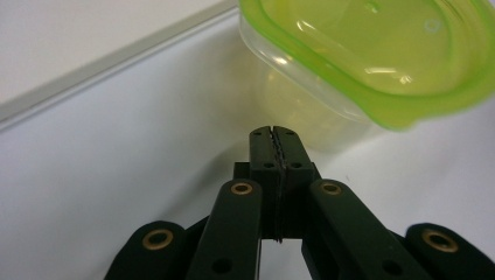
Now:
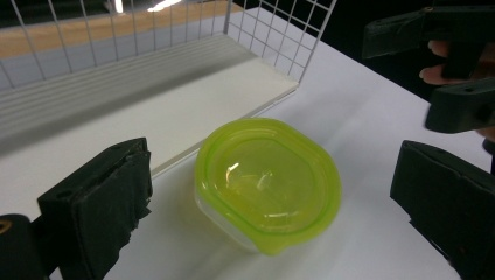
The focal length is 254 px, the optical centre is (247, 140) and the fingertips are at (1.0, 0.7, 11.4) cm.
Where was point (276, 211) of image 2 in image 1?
[386, 65]
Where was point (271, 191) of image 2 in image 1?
[376, 35]
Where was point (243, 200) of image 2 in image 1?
[326, 43]
